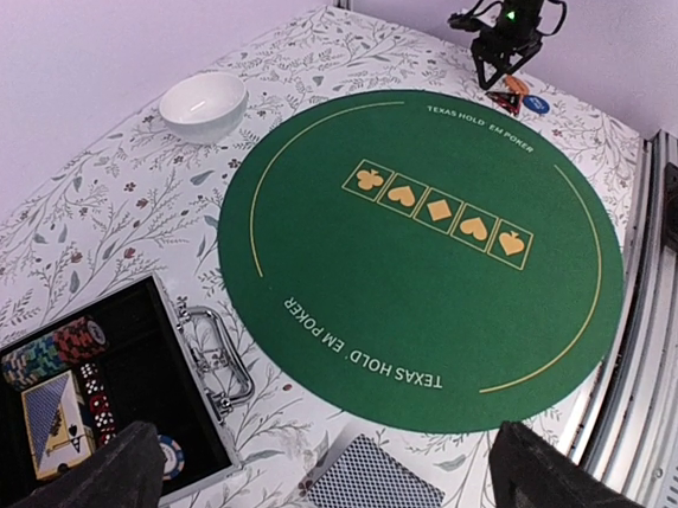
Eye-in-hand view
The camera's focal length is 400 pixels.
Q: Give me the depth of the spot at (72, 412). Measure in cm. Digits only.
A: 28.4
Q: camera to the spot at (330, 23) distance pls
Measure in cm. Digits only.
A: 72.2
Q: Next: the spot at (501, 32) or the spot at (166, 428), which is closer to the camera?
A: spot at (166, 428)
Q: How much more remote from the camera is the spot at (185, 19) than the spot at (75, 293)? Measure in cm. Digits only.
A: 15.5
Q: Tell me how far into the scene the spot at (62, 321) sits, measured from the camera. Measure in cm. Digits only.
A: 32.4
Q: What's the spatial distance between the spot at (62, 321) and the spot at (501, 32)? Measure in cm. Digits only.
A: 66.3
